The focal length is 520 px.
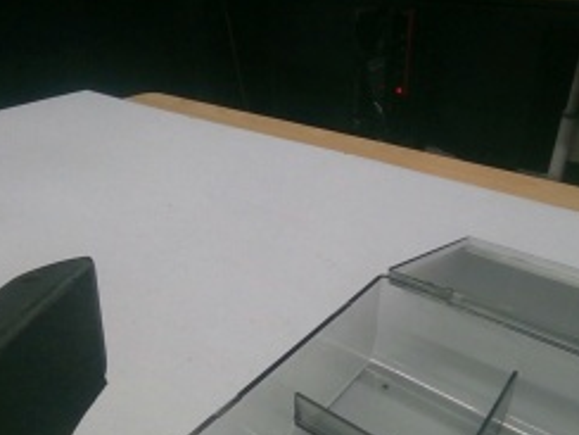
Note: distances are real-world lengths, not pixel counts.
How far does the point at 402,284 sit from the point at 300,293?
0.277ft

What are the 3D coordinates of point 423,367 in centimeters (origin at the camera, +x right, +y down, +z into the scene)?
(5.9, 6.6, 22.2)

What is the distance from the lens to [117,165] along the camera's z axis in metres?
0.464

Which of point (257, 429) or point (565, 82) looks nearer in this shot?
point (257, 429)

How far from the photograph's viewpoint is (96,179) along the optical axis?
43.4 centimetres

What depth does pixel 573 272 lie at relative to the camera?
0.948ft

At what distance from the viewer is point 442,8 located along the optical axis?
1.208m

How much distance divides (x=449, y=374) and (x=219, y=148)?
344 millimetres

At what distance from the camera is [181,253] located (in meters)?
0.324

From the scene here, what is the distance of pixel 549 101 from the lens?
6.044 ft

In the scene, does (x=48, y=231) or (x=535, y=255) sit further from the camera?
(x=48, y=231)

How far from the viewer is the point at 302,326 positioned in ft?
0.845

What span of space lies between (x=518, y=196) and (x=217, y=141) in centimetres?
28.5

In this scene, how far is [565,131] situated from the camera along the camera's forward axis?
64.49 inches

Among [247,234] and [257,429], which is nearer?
[257,429]

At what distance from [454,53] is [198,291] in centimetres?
197.3

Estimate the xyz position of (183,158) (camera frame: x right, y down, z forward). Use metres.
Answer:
(-0.097, -0.054, 0.480)

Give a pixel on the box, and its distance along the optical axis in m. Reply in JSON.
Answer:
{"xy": [411, 429], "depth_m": 0.198}
